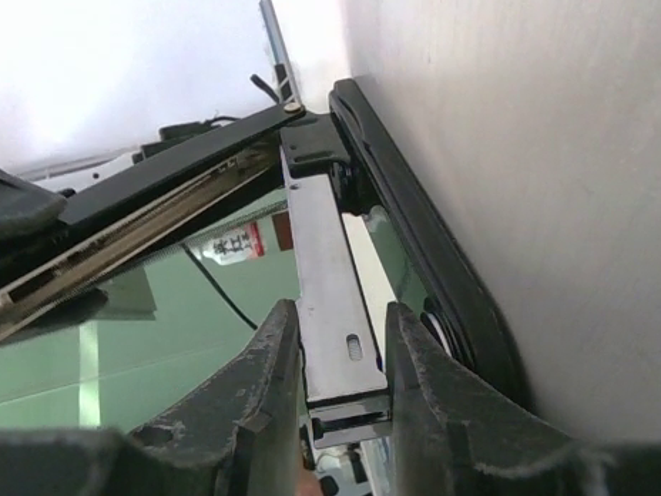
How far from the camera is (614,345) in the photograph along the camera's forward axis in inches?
2.93

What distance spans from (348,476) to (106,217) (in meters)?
1.049

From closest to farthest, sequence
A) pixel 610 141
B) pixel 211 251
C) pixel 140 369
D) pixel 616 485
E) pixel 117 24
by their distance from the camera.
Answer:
pixel 616 485, pixel 610 141, pixel 117 24, pixel 211 251, pixel 140 369

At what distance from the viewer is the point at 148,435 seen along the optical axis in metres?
0.073

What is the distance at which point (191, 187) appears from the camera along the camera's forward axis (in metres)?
0.220

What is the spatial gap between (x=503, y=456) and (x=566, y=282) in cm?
3.1

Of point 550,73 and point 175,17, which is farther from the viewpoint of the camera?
point 175,17

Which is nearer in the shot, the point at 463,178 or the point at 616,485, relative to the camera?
the point at 616,485

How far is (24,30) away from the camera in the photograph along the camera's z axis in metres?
0.760

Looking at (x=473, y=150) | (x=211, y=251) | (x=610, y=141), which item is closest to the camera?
(x=610, y=141)

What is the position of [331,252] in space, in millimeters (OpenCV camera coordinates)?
(0, 1, 172)

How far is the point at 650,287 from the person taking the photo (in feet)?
0.208

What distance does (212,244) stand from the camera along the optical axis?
119.5cm

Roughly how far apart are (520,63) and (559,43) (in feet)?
0.039

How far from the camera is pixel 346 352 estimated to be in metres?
0.145

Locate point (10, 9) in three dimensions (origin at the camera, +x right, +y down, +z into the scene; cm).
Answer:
(-37.9, -28.3, 73.4)

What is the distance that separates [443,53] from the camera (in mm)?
114

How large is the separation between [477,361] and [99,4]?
77.8 cm

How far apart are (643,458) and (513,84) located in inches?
2.55

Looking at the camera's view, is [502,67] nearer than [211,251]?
Yes

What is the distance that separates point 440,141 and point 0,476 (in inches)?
4.40

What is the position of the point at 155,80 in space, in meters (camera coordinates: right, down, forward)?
(-0.242, -0.233, 0.859)

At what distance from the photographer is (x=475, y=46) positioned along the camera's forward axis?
98 millimetres
